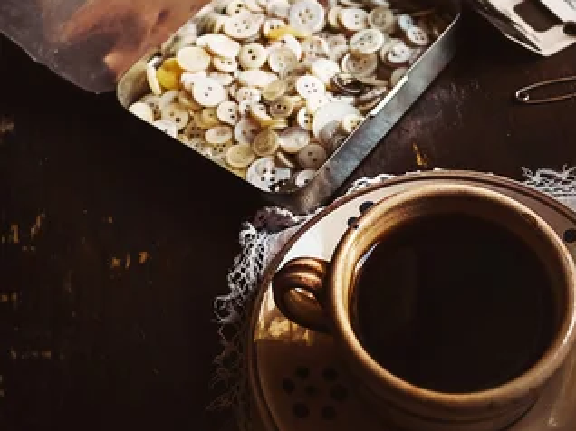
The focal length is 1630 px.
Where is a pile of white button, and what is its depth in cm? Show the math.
Pixel: (285, 73)
Edge pixels: (158, 127), (430, 11)
Span in pixels = sqrt((430 - 158)^2 + (127 - 11)^2) = 296 px
Physical span ≈ 13.3 cm
Depth = focal length * physical span / span in pixels = 1630 * 13.3 / 296 = 73.2 cm
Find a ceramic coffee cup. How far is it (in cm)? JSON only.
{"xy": [442, 306], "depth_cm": 61.2}
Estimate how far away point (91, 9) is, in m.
0.760
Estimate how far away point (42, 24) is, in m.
0.752
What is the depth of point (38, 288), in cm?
67.9
